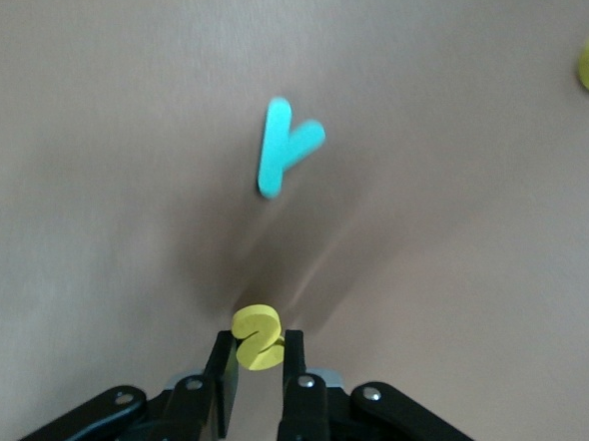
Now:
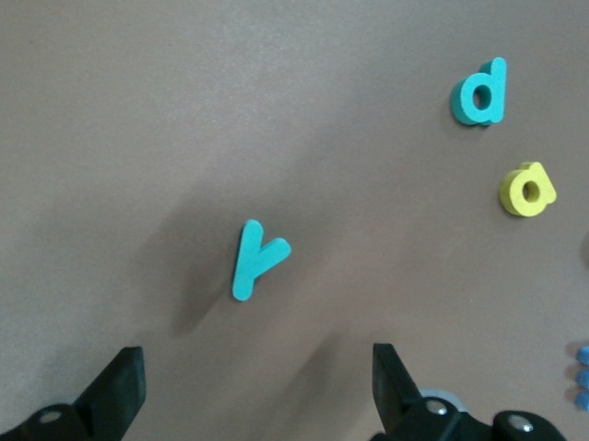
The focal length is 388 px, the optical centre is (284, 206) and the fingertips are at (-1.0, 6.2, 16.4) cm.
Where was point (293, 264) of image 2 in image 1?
[328, 154]
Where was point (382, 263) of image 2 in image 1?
[432, 153]
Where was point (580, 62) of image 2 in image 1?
out of view
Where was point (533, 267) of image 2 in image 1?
out of view
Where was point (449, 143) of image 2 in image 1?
out of view
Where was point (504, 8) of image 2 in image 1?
out of view
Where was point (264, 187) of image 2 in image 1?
[290, 56]
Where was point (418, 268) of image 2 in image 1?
[473, 158]
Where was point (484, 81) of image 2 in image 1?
out of view
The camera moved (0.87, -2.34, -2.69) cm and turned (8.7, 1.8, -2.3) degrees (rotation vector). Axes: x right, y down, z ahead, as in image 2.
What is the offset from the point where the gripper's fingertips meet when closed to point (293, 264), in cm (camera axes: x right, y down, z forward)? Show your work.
Match in image 1: (328, 154)
Lens distortion: small
Corrected for the turn = (328, 154) rotated by (-8.7, -1.8, 2.3) degrees = (316, 215)
Parallax in y = 215 - 264 = -49 px
Pixels from centre = 215 - 206 = 9 px
Depth = (focal length * move down - pixels from centre * move ahead) / parallax = (388 * (-2.34) - 9 * (-2.69)) / (-49) = (-907.92 - (-24.21)) / (-49) = -883.71 / (-49) = 18.0 cm
Right of the camera = (x - centre x) * depth / focal length = (293 - 284) * 18.0 / 388 = 0.4 cm
Down from the camera = (y - centre y) * depth / focal length = (264 - 206) * 18.0 / 388 = 2.7 cm
Offset = (right, down, depth) - fingertips = (0.4, 2.7, 18.0) - (-1.0, 6.2, 16.4) = (1.4, -3.5, 1.6) cm
Between the fingers? no
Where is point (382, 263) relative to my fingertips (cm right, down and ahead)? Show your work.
Match in image 1: (432, 153)
Lens distortion: small
Corrected for the turn = (432, 153) rotated by (-8.7, -1.8, 2.3) degrees = (418, 218)
Parallax in y = 218 - 263 = -45 px
Pixels from centre = 218 - 206 = 12 px
Depth = (focal length * move down - pixels from centre * move ahead) / parallax = (388 * (-2.34) - 12 * (-2.69)) / (-45) = (-907.92 - (-32.28)) / (-45) = -875.64 / (-45) = 19.5 cm
Right of the camera = (x - centre x) * depth / focal length = (382 - 284) * 19.5 / 388 = 4.9 cm
Down from the camera = (y - centre y) * depth / focal length = (263 - 206) * 19.5 / 388 = 2.9 cm
Offset = (right, down, depth) - fingertips = (4.9, 2.9, 19.5) - (-1.0, 6.2, 16.4) = (5.9, -3.3, 3.1) cm
Between the fingers? no
